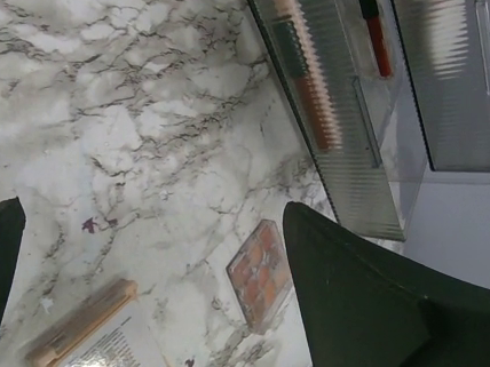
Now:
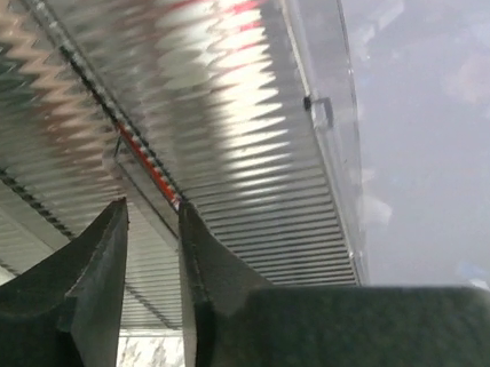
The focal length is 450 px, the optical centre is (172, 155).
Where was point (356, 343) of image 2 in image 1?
on the gripper
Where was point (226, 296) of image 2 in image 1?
on the gripper
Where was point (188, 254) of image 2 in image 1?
on the gripper
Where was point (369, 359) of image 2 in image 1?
on the gripper
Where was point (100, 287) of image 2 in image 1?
on the gripper
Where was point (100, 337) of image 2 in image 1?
on the gripper
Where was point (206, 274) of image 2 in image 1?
on the gripper
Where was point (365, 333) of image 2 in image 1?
on the gripper
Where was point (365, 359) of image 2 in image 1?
on the gripper
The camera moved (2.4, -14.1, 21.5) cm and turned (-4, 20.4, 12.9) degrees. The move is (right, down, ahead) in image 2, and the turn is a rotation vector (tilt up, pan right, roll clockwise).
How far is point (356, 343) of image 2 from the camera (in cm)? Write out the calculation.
Same point in image 1: it moves with the camera, so can't triangulate
Depth by eye ~ 3.1 cm
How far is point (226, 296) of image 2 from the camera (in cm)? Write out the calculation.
Same point in image 1: it moves with the camera, so can't triangulate
Depth by eye ~ 7.3 cm
